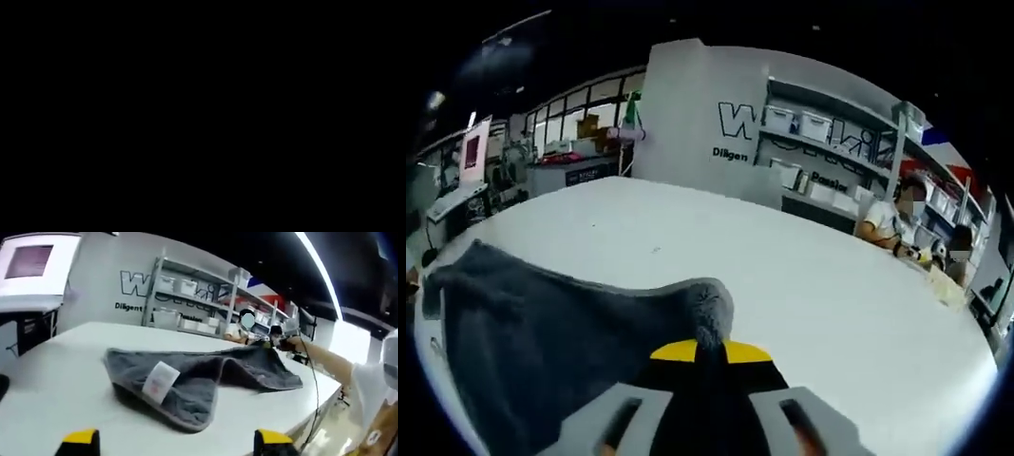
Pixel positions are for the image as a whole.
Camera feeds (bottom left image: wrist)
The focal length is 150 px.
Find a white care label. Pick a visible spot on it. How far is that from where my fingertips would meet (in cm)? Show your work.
Where the fingertips would meet: pixel (180, 421), depth ≈ 12.4 cm
White care label: pixel (160, 381), depth ≈ 17.5 cm
Forward = object depth - fingertip depth = 17.5 - 12.4 = 5.1 cm
Right of the fingertips ≈ -2.5 cm
Down from the fingertips ≈ -2.9 cm
Distance = √(forward² + right² + down²) = √(5.1² + (-2.5)² + (-2.9)²) = 6.4 cm
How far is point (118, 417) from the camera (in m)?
0.169
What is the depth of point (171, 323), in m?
1.872
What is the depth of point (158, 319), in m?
1.675
